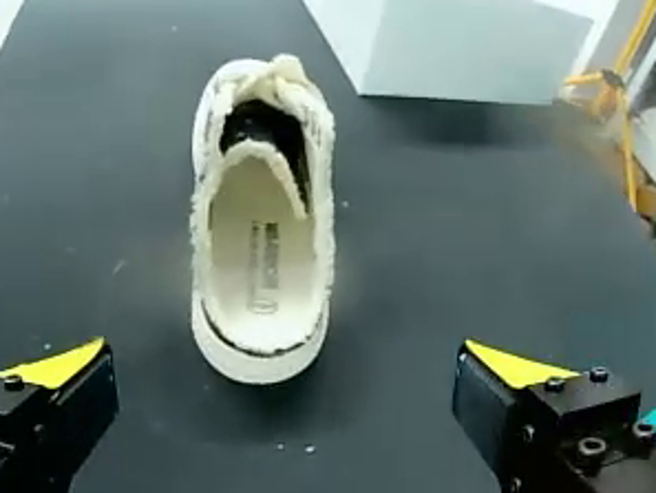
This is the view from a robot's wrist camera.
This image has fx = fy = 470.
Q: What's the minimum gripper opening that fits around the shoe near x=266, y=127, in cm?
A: About 7.5 cm
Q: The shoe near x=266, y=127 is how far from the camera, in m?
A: About 0.292 m
